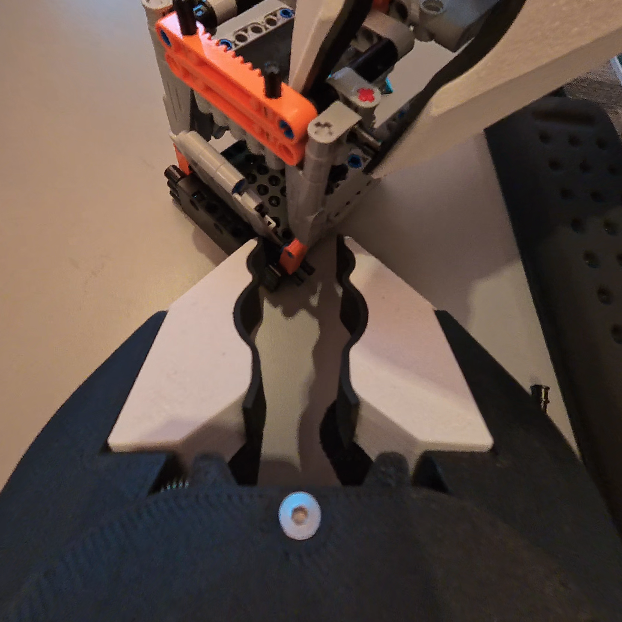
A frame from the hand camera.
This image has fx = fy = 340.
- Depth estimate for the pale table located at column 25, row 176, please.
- 0.158 m
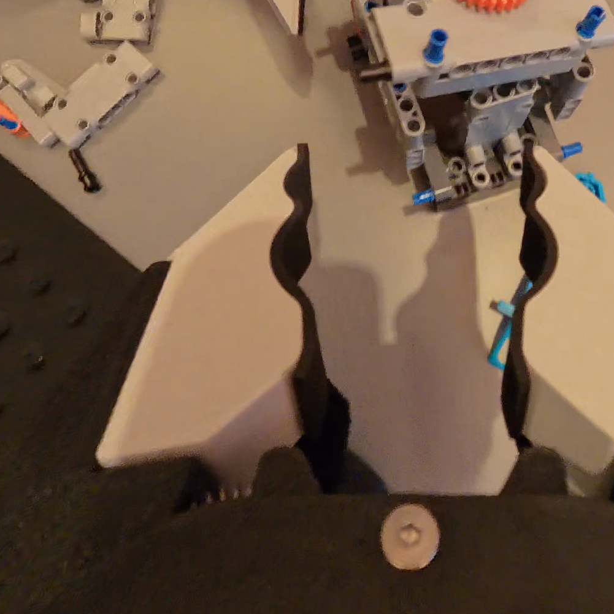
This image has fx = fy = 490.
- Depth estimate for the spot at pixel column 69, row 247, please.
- 0.252 m
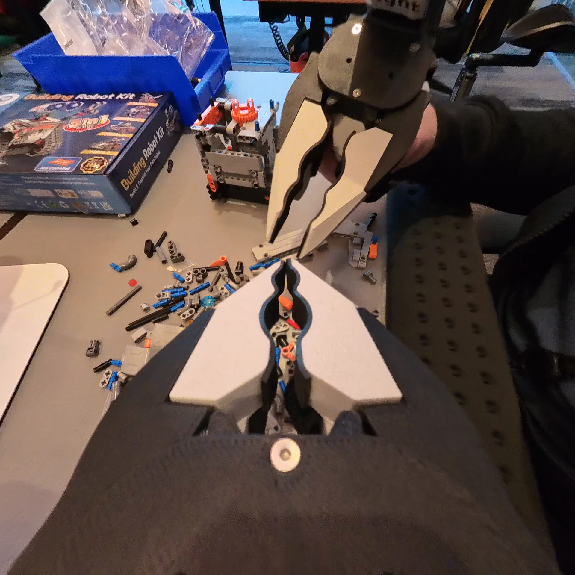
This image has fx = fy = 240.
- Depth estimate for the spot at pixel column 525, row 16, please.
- 0.406 m
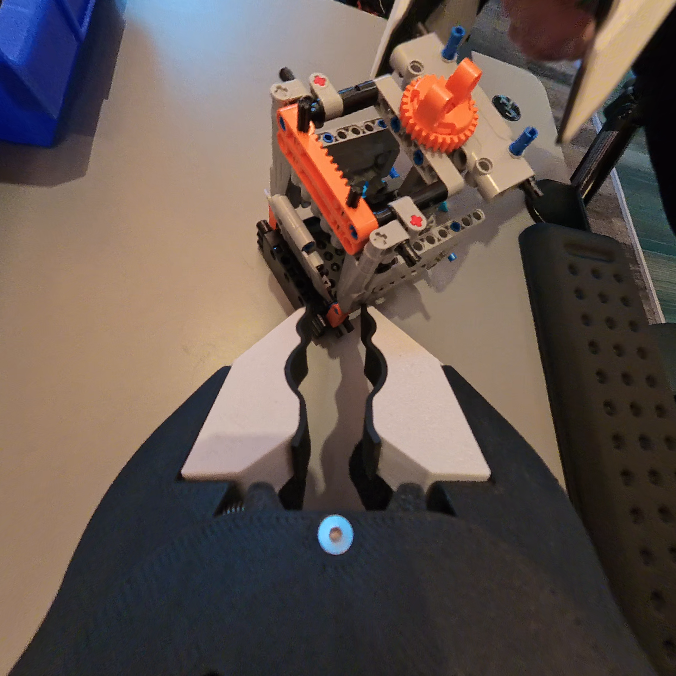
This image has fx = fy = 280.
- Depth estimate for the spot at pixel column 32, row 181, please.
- 0.162 m
